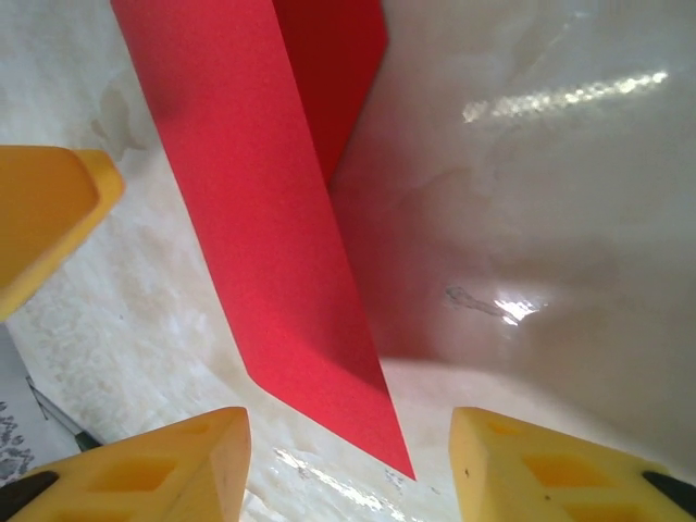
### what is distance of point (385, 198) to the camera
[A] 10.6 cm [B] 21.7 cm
A

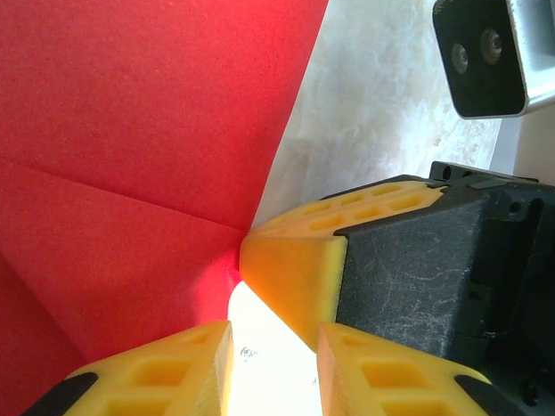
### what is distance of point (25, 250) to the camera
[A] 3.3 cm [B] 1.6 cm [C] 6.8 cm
C

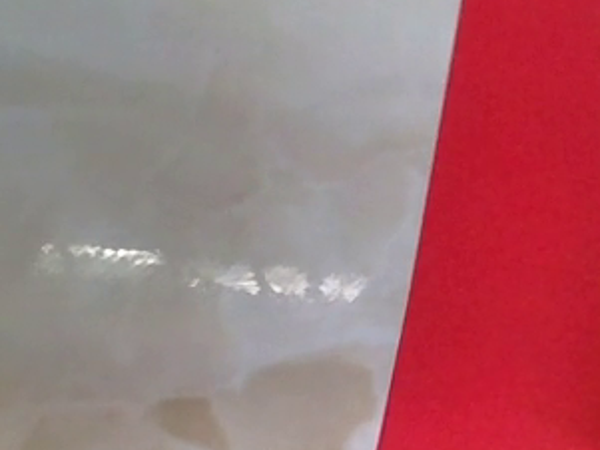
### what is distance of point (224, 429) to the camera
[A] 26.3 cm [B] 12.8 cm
B

